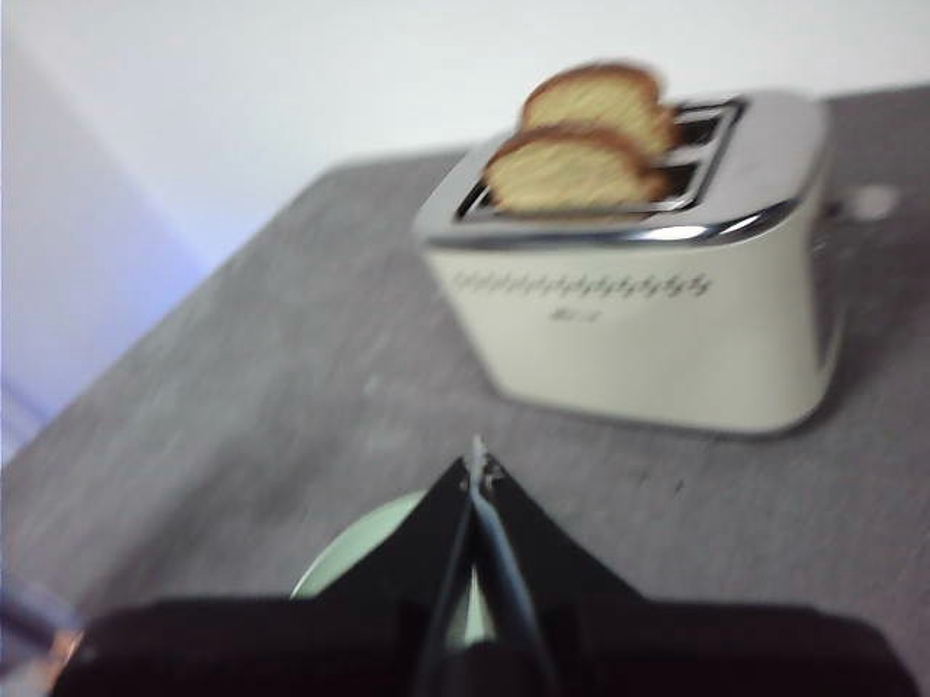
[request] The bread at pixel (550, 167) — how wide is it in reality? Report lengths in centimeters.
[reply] 4.6 centimeters
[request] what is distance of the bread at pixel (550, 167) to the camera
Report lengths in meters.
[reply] 0.379 meters
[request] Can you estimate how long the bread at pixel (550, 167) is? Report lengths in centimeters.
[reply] 10.0 centimeters
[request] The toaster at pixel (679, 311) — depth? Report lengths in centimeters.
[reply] 36.7 centimeters
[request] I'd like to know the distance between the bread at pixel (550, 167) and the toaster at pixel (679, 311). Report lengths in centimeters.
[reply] 11.1 centimeters
